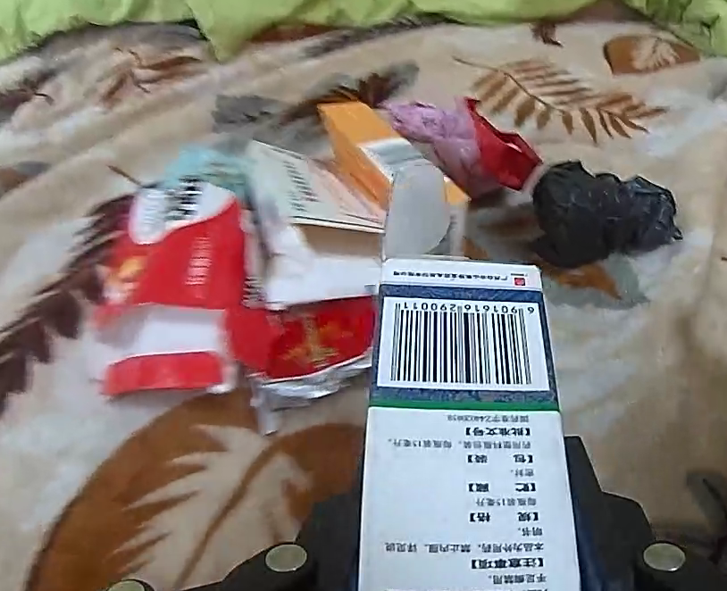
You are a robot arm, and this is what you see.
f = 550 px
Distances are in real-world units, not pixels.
Based on this photo, what's the distance between pixel x=139, y=200 and pixel x=371, y=252?
Answer: 11.5 cm.
Estimate the distance between the camera and pixel x=480, y=485.
Answer: 8.4 cm.
Say the depth of pixel x=250, y=536.
Answer: 16.1 cm.
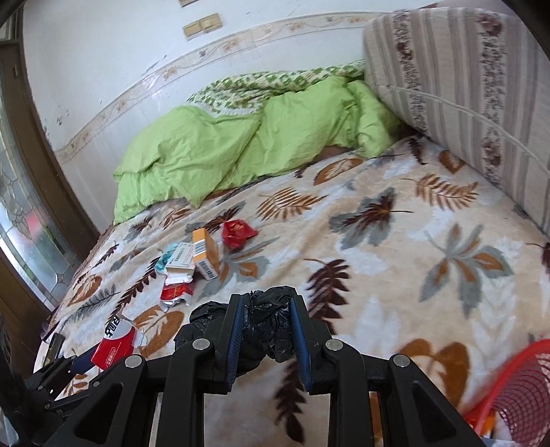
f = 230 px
Based on this photo, what's the distance between pixel x=371, y=369 and pixel x=227, y=331?
Answer: 5.9 cm.
Estimate the distance between the camera and pixel x=221, y=215.
Answer: 53.8 cm.
Say the depth of pixel x=371, y=369.
Answer: 6.3 cm.
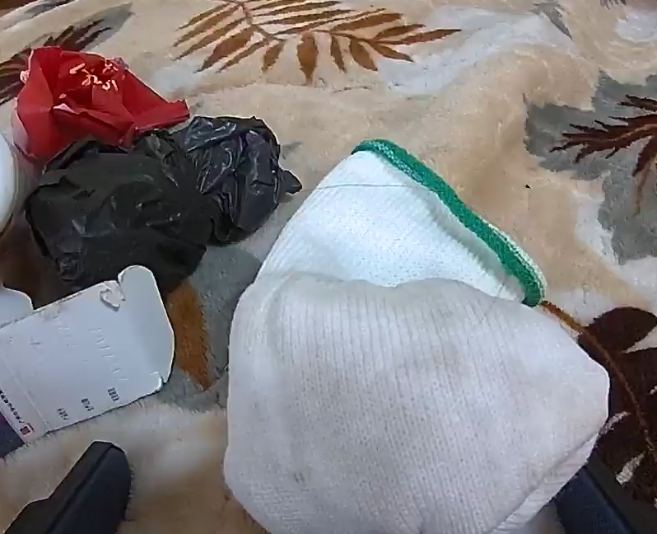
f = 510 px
Based on this photo, what's the distance between pixel x=143, y=92 and pixel x=44, y=11?
Answer: 23.8 cm.
Estimate the distance between the camera and pixel x=401, y=221.
Answer: 11.1 cm.
Say the depth of pixel x=264, y=295.
Answer: 8.6 cm.
